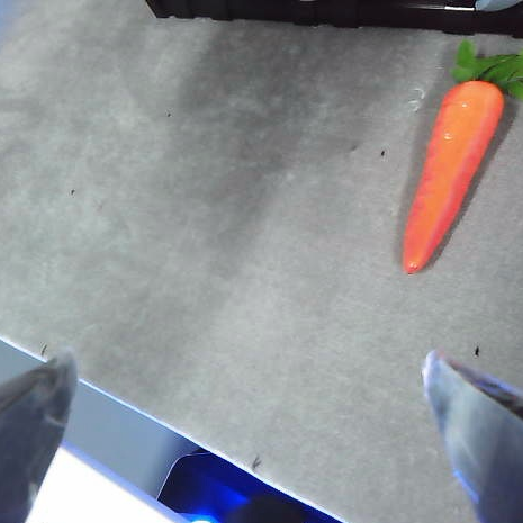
Question: What is the remaining forward travel for the fingers to reach the carrot at (469, 113) (metres)? Answer in JSON.
Answer: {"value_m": 0.240}

Question: Need to align with the carrot at (469, 113): what's my horizontal and vertical correction (metres)? Answer in JSON. Positive means left and down.
Answer: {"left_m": -0.144, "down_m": -0.046}

